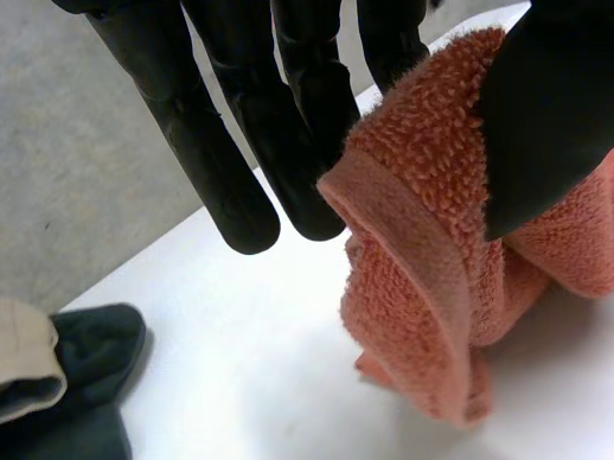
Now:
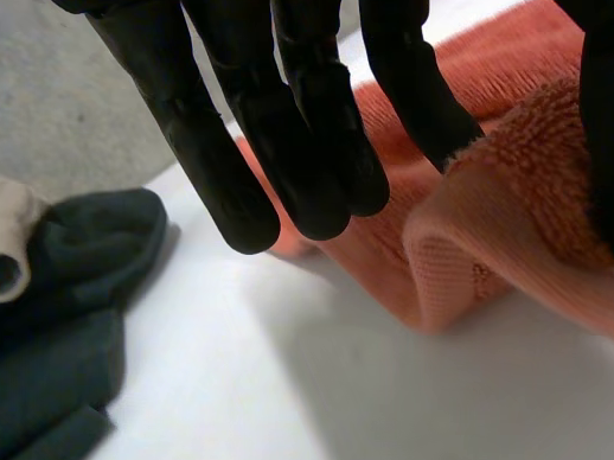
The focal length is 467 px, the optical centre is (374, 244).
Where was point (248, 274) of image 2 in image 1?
[215, 374]
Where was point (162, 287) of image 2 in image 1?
[148, 383]
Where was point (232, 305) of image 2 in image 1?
[207, 397]
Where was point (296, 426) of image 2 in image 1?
out of view
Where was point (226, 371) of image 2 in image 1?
[210, 442]
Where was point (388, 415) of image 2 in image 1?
[306, 459]
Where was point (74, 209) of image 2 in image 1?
[73, 325]
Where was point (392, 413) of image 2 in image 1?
[308, 458]
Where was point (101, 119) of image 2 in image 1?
[63, 225]
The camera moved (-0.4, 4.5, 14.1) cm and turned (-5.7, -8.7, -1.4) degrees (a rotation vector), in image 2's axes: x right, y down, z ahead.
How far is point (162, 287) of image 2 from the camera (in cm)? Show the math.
Match in image 1: (148, 383)
Lens distortion: small
With the camera's turn undone = (148, 383) rotated by (5.7, 8.7, 1.4) degrees = (232, 323)
Parallax in x = 232 - 162 = 70 px
Pixels from centre = 232 - 374 = -142 px
Depth = (focal length * move right - pixels from centre * move ahead) / parallax = (467 * (-0.4) - (-142) * 14.1) / 70 = (-186.8 - (-2002.2)) / 70 = 1815.4 / 70 = 25.9 cm
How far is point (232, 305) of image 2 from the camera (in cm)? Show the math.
Match in image 1: (207, 397)
Lens distortion: small
With the camera's turn undone = (207, 397) rotated by (5.7, 8.7, 1.4) degrees = (284, 339)
Parallax in x = 284 - 232 = 52 px
Pixels from centre = 284 - 374 = -90 px
Depth = (focal length * move right - pixels from centre * move ahead) / parallax = (467 * (-0.4) - (-90) * 14.1) / 52 = (-186.8 - (-1269)) / 52 = 1082.2 / 52 = 20.8 cm
